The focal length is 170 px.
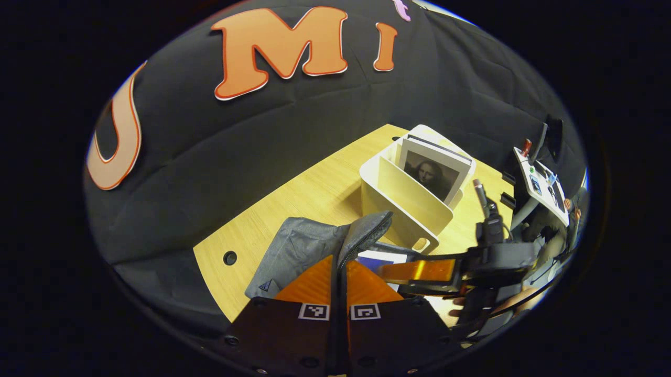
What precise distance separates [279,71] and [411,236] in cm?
55.1

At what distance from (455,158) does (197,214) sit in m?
0.720

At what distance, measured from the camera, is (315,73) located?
1.211ft

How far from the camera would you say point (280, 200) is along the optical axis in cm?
57.0

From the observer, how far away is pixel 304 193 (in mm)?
581

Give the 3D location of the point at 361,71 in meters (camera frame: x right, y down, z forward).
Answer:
(0.105, -0.514, 0.475)

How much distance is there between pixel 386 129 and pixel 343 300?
0.948m

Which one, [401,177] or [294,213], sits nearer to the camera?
[401,177]

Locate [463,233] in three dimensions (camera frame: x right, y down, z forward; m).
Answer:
(0.405, 0.150, 0.396)

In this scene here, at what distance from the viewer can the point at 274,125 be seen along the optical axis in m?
0.421

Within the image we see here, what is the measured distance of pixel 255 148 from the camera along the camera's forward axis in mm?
430

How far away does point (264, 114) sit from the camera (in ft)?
1.226

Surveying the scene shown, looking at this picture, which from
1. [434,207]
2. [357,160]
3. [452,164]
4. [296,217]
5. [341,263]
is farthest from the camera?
[357,160]

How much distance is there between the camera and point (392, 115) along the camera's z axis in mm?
864

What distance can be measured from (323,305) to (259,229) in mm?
498

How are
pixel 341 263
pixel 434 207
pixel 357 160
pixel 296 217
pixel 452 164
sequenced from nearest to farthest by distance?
pixel 341 263 < pixel 452 164 < pixel 434 207 < pixel 296 217 < pixel 357 160

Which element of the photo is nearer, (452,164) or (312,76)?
(452,164)

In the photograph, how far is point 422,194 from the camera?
0.356 metres

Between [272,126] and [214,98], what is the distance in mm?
200

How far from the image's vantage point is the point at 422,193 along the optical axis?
13.98 inches

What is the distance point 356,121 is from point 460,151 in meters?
0.444

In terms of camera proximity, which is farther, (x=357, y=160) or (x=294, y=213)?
(x=357, y=160)

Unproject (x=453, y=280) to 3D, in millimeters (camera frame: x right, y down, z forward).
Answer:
(105, 90, 99)
